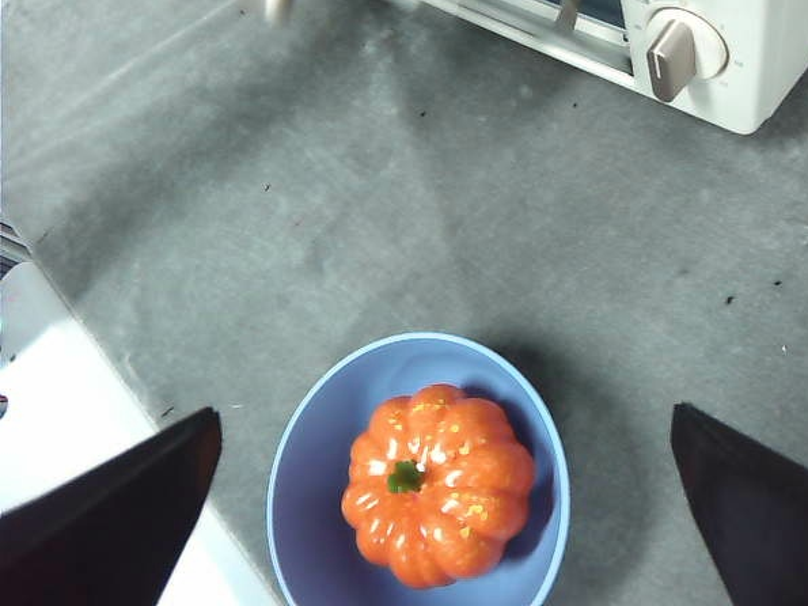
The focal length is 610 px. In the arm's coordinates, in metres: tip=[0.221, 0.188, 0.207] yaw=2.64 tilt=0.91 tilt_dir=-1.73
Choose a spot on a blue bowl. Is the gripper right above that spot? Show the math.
Blue bowl: at (321, 568)
Where the gripper would land: (607, 516)
Offset right in the picture ≈ -0.120 m
Offset up in the picture ≈ -0.022 m
Picture right, in the arm's axes = (cos(yaw), sin(yaw)) = (cos(2.64), sin(2.64)) = (-0.877, 0.481)
Picture up, in the arm's axes = (-sin(yaw), cos(yaw)) = (-0.481, -0.877)
Move = offset right × picture right + offset up × picture up = -0.120 × (-0.877, 0.481) + (-0.022) × (-0.481, -0.877) = (0.116, -0.038) m
Goal = tip + move = (0.221, 0.188) + (0.116, -0.038) = (0.337, 0.150) m
Length of the move = √(0.116² + (-0.038)²) = 0.122 m
Lined up (within 0.02 m)? 0.122 ≥ 0.02, so no
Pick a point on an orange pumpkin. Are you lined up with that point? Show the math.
Orange pumpkin: at (442, 473)
Where the gripper would land: (607, 516)
Offset right in the picture ≈ -0.053 m
Offset up in the picture ≈ 0.011 m
Picture right, in the arm's axes = (cos(yaw), sin(yaw)) = (cos(2.64), sin(2.64)) = (-0.877, 0.481)
Picture up, in the arm's axes = (-sin(yaw), cos(yaw)) = (-0.481, -0.877)
Move = offset right × picture right + offset up × picture up = -0.053 × (-0.877, 0.481) + 0.011 × (-0.481, -0.877) = (0.041, -0.035) m
Goal = tip + move = (0.221, 0.188) + (0.041, -0.035) = (0.262, 0.153) m
Length of the move = √(0.041² + (-0.035)²) = 0.054 m
Lined up (within 0.02 m)? 0.054 ≥ 0.02, so no
